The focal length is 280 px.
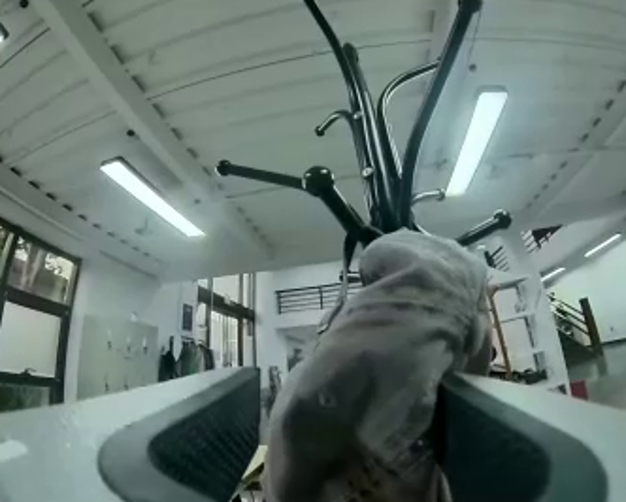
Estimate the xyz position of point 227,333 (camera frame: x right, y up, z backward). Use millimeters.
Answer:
(-1669, -1588, -5398)

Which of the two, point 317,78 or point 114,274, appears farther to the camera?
point 114,274

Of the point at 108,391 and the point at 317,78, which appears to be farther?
the point at 108,391

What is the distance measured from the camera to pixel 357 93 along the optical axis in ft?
1.101

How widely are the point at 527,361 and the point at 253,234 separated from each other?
375.8 cm

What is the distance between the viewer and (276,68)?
1.552 metres

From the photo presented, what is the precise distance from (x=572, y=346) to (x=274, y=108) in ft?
21.330

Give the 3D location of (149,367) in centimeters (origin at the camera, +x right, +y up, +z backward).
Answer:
(-207.9, -147.2, -330.5)

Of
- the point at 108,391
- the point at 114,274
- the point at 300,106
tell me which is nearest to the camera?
the point at 300,106

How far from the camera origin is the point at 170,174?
2.404 metres

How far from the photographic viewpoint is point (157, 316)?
4.188 meters

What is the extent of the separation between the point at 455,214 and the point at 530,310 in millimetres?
1552

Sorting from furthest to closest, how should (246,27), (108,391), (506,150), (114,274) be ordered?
1. (114,274)
2. (108,391)
3. (506,150)
4. (246,27)

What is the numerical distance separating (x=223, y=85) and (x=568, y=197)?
4.285m

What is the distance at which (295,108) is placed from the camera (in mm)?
1848

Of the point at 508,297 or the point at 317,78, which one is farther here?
the point at 508,297

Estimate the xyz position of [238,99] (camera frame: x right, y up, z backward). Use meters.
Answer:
(-0.518, 1.007, -1.747)

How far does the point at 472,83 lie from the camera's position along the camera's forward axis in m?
1.616

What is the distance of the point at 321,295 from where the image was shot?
6.363 meters

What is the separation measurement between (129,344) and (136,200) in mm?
1664

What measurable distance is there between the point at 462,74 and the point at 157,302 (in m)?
4.803

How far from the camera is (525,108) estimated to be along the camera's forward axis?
5.829 ft

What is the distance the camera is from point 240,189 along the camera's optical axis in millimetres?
2674
